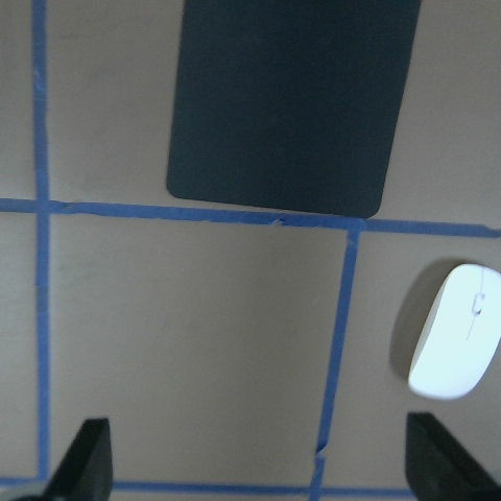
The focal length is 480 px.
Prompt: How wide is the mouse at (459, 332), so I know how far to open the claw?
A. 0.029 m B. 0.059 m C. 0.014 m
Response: B. 0.059 m

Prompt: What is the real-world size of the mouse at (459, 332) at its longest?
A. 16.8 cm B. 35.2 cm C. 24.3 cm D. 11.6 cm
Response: D. 11.6 cm

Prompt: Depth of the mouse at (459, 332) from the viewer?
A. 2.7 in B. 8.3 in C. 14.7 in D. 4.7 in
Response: C. 14.7 in

